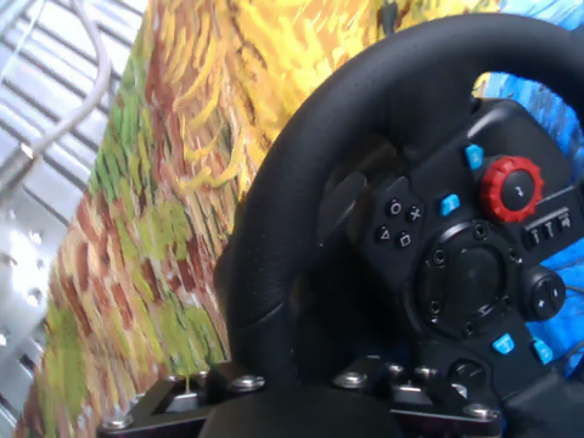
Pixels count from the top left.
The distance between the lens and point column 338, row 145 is 0.24 metres.
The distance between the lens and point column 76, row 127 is 0.60 metres.
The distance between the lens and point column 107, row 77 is 0.63 metres.
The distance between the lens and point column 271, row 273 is 0.25 metres.
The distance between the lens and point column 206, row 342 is 0.50 metres.
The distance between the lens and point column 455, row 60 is 0.25 metres.
